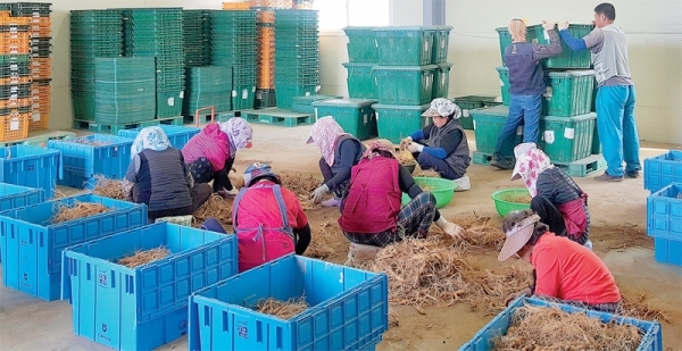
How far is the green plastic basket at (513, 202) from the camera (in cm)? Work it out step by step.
Edge pixels: (494, 205), (529, 194)
Physical size ≈ 31.8 cm
Size in pixels = sqrt((529 - 494)^2 + (205 - 194)^2) = 37 px
Focal length ≈ 800 px
Depth = focal length * physical size / size in pixels = 800 * 31.8 / 37 = 687.6 cm
